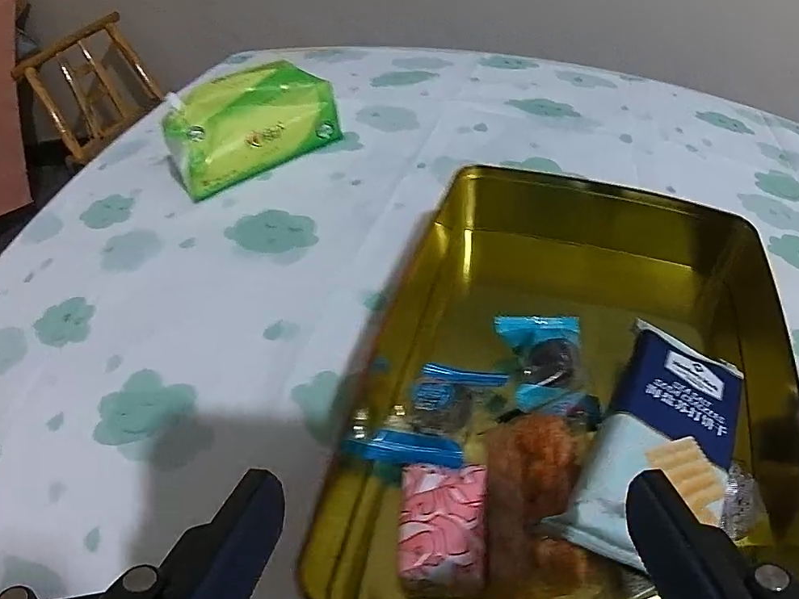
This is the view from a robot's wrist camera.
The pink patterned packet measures 31 millimeters across.
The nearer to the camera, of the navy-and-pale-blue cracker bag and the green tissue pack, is the navy-and-pale-blue cracker bag.
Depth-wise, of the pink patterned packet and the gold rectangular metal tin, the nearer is the pink patterned packet.
